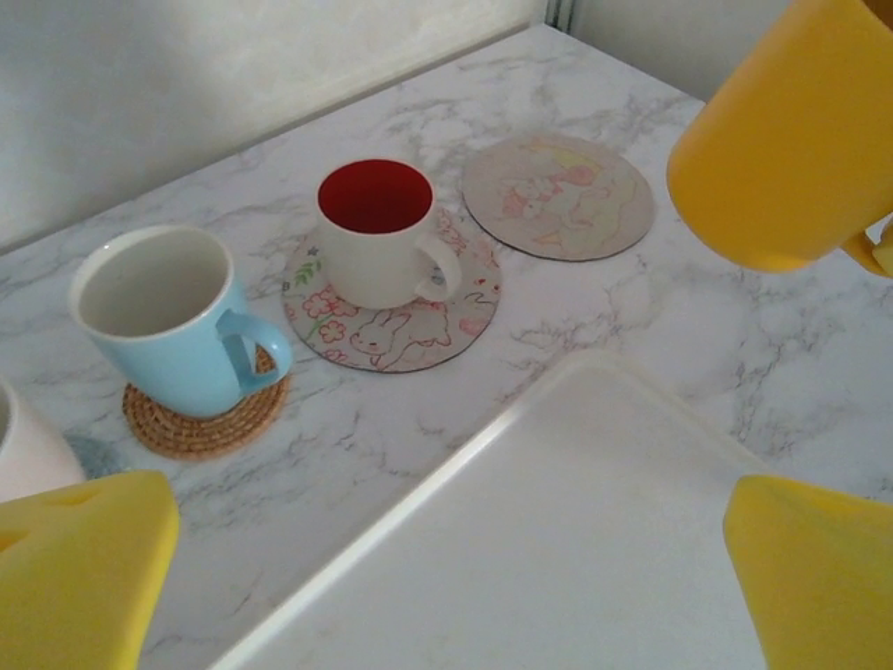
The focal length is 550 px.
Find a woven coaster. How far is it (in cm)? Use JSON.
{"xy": [203, 422], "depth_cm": 35.3}
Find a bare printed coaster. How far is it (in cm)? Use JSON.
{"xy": [558, 196], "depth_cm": 50.8}
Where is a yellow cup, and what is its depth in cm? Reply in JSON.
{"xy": [787, 133], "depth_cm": 18.8}
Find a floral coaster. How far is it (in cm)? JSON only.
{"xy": [405, 328], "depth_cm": 40.9}
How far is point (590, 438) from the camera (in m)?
0.359
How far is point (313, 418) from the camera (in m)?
0.364
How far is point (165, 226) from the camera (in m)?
0.309
